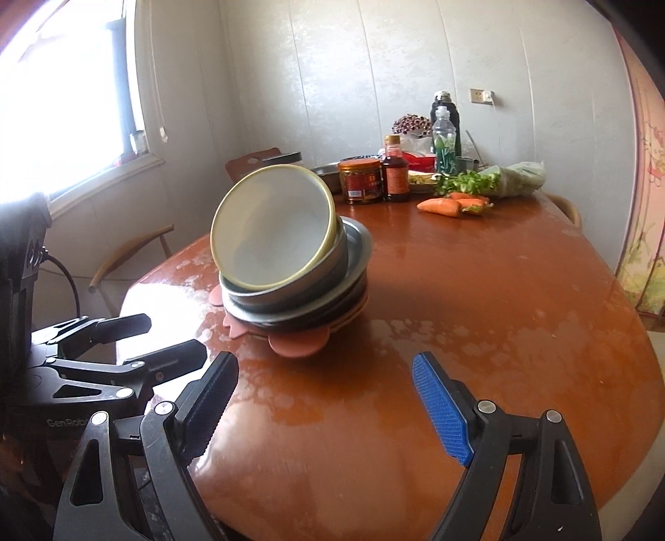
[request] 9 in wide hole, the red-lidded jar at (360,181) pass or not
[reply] yep
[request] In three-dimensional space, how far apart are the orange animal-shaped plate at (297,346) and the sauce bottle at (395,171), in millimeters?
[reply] 467 mm
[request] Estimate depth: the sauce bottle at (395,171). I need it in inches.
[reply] 20.0 in
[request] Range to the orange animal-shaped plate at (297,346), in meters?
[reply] 0.184 m
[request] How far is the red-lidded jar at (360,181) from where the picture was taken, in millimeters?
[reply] 536 mm
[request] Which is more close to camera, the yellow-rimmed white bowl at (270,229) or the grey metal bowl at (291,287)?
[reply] the grey metal bowl
